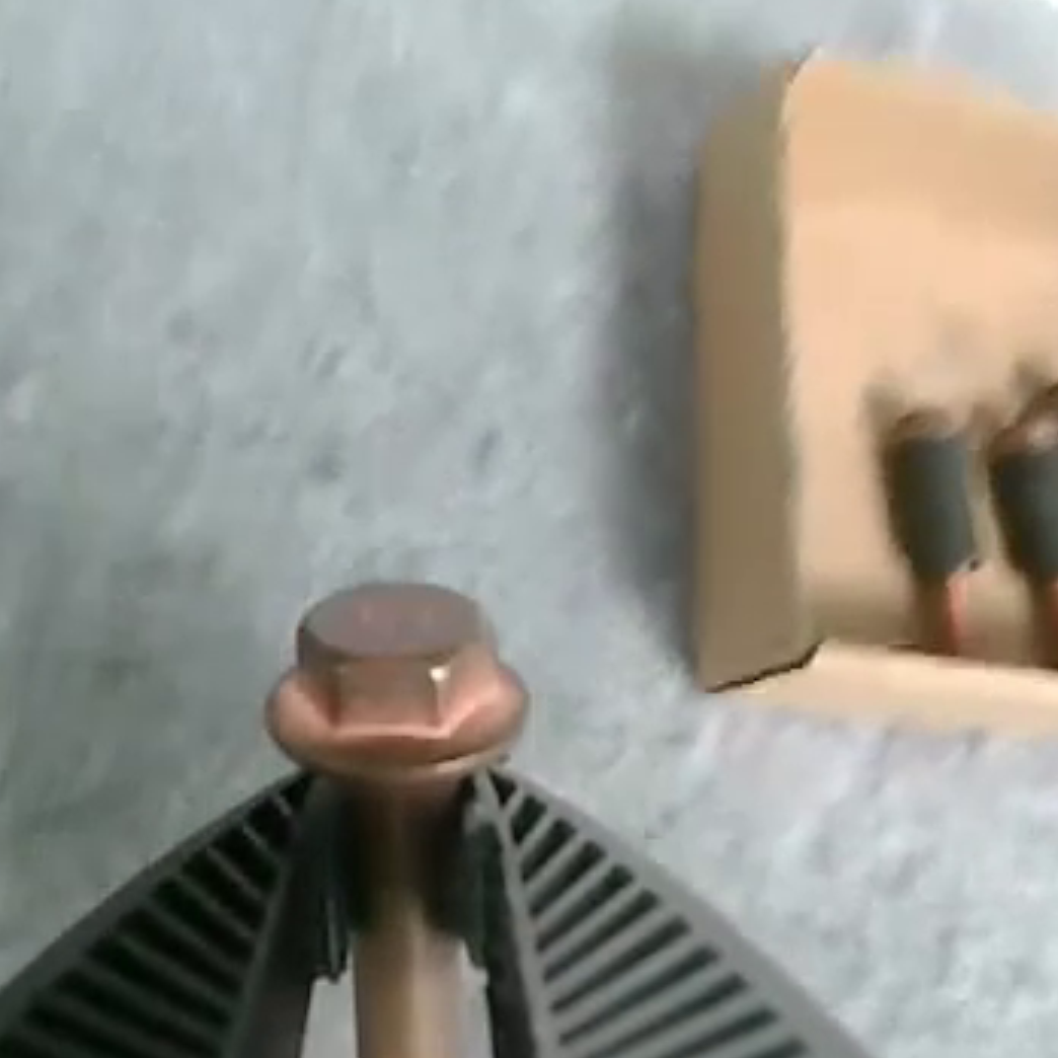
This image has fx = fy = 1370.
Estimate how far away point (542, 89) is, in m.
0.367
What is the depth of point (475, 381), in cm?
34.1
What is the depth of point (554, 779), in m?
0.323
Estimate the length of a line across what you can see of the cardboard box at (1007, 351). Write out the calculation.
Physical size ≈ 15.6 cm
Endpoints: (1005, 727), (1010, 100)
Apparent size = √((1010 - 1005)² + (727 - 100)²) = 627 px
